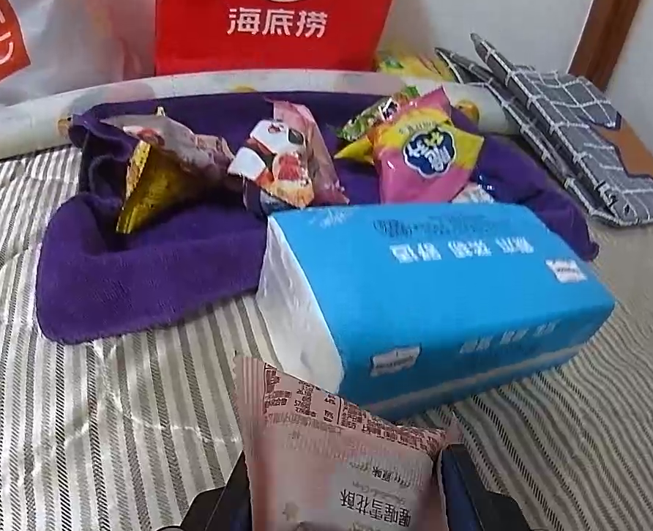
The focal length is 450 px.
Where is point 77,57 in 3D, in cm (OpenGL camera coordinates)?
(-21.3, 18.7, -31.7)

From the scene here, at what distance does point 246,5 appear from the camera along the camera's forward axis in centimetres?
37.0

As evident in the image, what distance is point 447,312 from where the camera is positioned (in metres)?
0.159

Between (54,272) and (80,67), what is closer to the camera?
(54,272)

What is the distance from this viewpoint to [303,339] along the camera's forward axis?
167 millimetres

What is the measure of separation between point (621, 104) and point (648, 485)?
0.706 metres

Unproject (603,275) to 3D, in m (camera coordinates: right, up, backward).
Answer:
(0.222, 0.000, -0.316)

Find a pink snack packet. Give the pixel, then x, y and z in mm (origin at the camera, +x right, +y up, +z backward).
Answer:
(340, 479), at (3, -48, -93)

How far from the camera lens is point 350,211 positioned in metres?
0.197

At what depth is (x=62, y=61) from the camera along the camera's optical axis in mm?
307

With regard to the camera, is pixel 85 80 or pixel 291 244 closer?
pixel 291 244

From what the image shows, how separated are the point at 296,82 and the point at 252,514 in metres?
0.372

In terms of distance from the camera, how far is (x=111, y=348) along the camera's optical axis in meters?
0.192

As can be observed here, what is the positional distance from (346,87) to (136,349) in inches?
12.23

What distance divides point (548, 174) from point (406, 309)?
1.275ft

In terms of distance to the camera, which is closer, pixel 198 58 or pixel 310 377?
pixel 310 377

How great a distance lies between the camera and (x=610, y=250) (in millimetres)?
354

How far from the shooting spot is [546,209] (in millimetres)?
318
